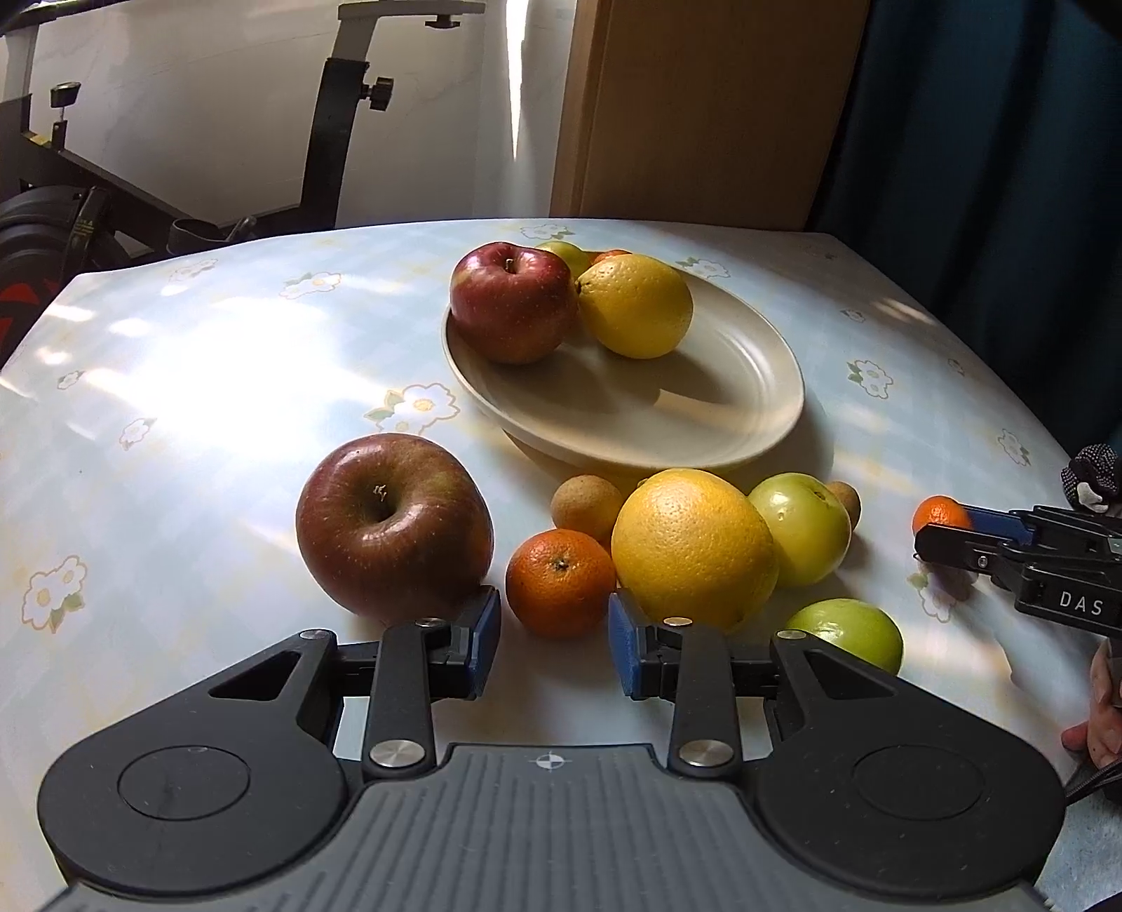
How wide do my fingers need to spread to hold the tangerine at [559, 574] in cm? Answer in JSON.
=> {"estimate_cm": 3.7}
What's the 3D distance the beige plate at [714, 403] to the tangerine at [559, 574] in cm? Answer in JSON.
=> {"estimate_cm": 15.6}
Please report the distance between the lens and the tangerine at [559, 574]. I need it in cm. Answer in JSON.
=> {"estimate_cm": 17.1}
